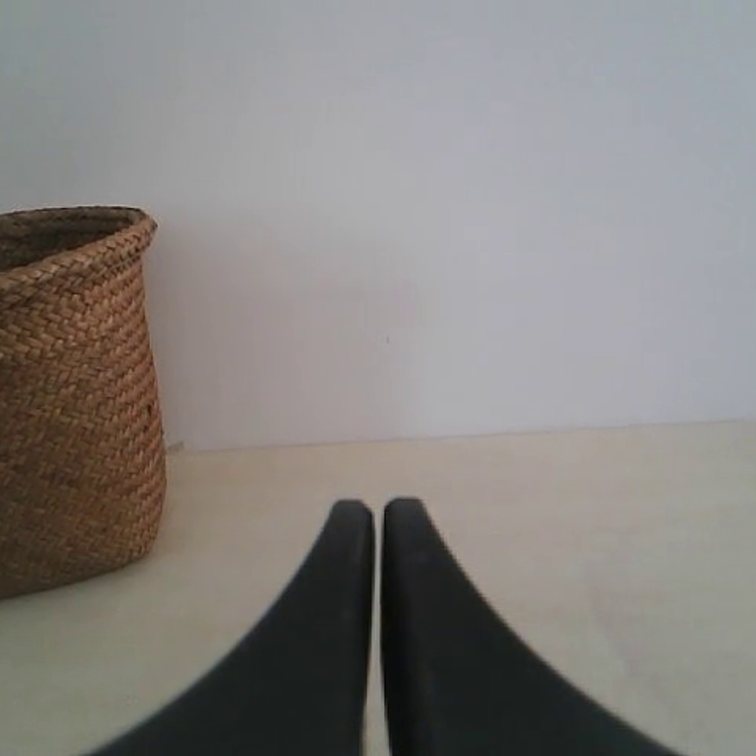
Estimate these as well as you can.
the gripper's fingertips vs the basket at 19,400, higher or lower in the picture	lower
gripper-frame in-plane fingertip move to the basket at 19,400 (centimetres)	left by 22, then down by 13
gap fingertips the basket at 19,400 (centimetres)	42
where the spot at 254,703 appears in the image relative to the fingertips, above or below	below
